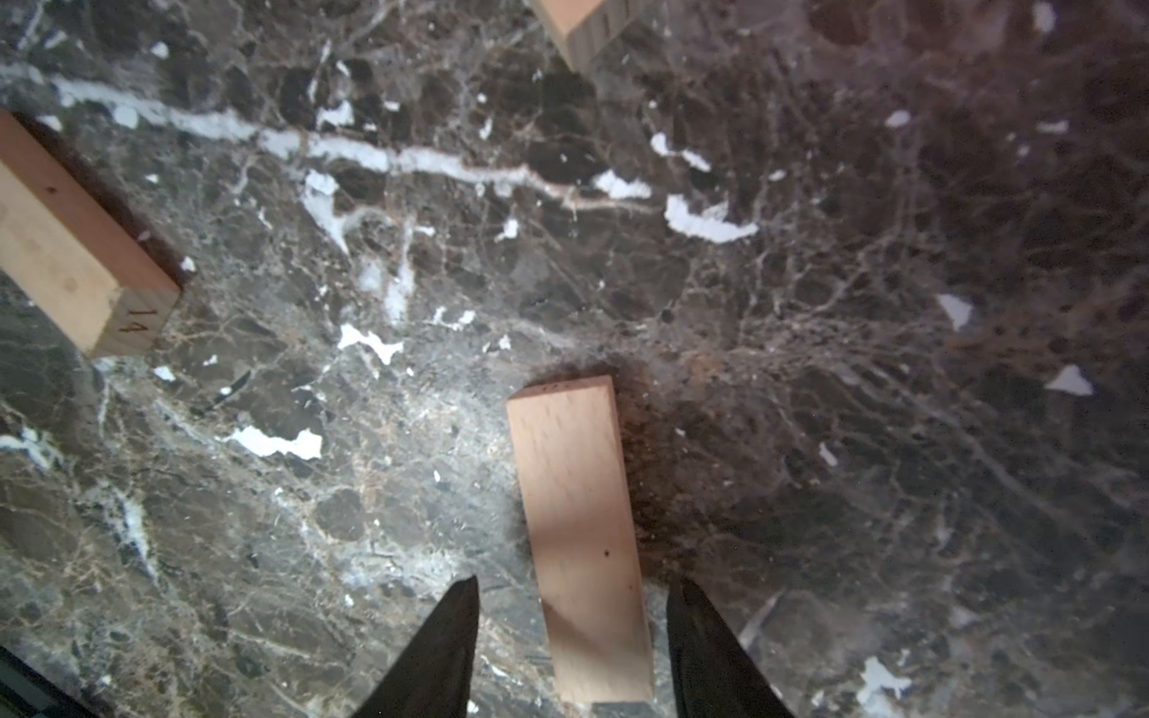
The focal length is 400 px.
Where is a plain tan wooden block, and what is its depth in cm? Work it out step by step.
Position in the image: (564, 417)
Edges: (532, 552), (634, 536)
Span in pixels = √((634 − 532)² + (552 − 536)²) = 103 px
True span ≈ 2.5 cm
Distance = focal length × true span ÷ span in pixels = 400 × 2.5 ÷ 103 = 9.7 cm
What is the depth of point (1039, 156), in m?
0.083
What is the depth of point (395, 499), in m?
0.120
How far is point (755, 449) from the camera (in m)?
0.101
